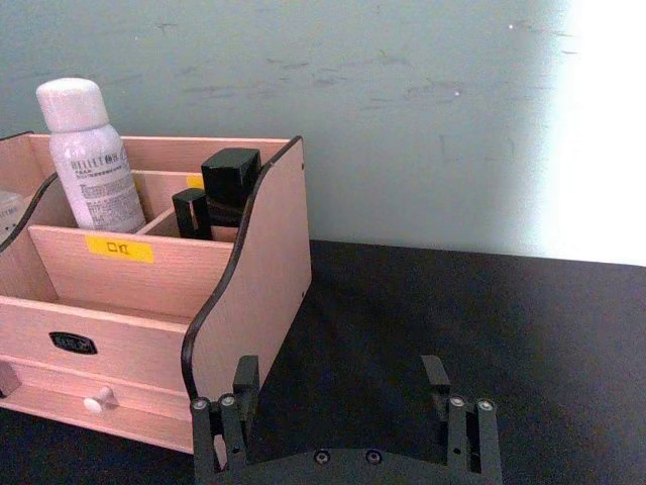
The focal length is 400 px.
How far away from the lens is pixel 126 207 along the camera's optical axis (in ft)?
0.913

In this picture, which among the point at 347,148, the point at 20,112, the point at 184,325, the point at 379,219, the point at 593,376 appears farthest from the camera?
the point at 20,112

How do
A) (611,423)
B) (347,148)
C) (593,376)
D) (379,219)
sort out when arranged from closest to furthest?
1. (611,423)
2. (593,376)
3. (347,148)
4. (379,219)

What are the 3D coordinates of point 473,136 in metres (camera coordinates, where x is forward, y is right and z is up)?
(0.367, 0.142, 0.098)

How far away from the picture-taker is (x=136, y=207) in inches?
11.33

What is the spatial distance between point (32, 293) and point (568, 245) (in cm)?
46.7

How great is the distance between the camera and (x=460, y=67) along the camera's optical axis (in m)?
0.341

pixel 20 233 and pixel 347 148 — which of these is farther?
pixel 347 148

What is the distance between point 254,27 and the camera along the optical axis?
0.365 meters

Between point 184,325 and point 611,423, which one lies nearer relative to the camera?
point 184,325

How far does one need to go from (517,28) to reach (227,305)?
1.024ft

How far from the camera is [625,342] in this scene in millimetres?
288

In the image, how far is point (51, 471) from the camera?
0.228m

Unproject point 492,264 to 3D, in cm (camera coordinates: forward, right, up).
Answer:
(38.3, 16.6, -2.1)

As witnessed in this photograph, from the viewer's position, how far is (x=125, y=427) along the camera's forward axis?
24.1 centimetres

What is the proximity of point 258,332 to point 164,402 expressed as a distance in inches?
2.72

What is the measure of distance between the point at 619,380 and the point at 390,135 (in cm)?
26.5

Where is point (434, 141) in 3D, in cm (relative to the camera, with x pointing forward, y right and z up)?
(37.7, 10.9, 9.6)

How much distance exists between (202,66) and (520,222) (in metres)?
0.354

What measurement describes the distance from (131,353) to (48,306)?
0.173 ft

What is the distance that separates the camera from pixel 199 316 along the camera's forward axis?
190mm

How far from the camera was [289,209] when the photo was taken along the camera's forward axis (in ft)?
0.974
